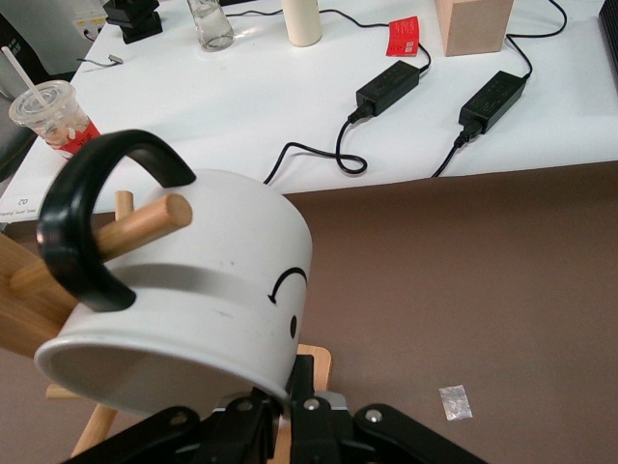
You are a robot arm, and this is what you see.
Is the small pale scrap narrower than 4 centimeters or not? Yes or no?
Yes.
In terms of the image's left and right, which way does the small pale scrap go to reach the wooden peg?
Left.
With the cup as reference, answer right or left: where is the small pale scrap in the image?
Right.
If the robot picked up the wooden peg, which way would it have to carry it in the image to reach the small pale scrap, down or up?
Down.
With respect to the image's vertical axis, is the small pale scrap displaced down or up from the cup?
Down.
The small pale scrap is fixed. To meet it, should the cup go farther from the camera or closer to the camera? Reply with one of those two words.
Farther.
